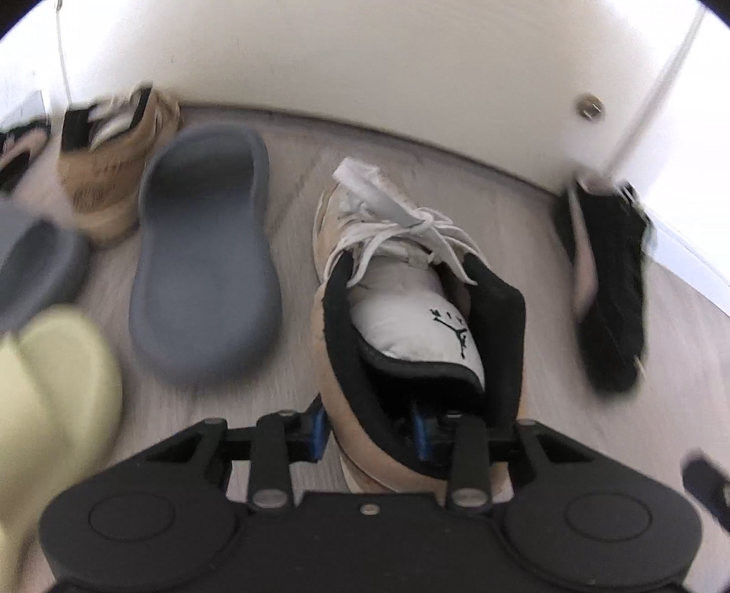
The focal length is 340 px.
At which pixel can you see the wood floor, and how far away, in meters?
[297,192], 0.284 meters

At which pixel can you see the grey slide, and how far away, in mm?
[205, 256], 197 mm

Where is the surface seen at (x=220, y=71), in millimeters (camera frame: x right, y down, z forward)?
(-168, -268, 275)

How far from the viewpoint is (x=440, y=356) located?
0.366 feet

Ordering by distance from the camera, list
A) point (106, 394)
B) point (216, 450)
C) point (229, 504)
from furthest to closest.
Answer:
point (106, 394) → point (216, 450) → point (229, 504)

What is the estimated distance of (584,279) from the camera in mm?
257

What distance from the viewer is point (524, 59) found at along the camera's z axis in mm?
225

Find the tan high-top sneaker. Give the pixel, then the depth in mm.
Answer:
(411,292), 130 mm

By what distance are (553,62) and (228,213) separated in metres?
0.315

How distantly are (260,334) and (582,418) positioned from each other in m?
0.249

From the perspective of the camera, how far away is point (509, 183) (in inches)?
14.62

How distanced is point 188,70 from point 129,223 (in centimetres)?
21.5

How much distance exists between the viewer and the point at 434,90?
0.909 ft

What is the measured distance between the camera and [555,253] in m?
0.326

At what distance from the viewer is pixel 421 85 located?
0.275 m

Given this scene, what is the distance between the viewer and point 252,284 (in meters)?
0.196

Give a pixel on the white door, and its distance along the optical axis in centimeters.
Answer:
(365, 59), 26.0 centimeters

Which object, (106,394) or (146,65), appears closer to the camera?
(106,394)

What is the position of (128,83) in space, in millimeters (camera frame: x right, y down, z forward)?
(-315, -298, 271)

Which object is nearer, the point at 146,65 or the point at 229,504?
the point at 229,504

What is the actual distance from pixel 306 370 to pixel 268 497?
14.9 centimetres
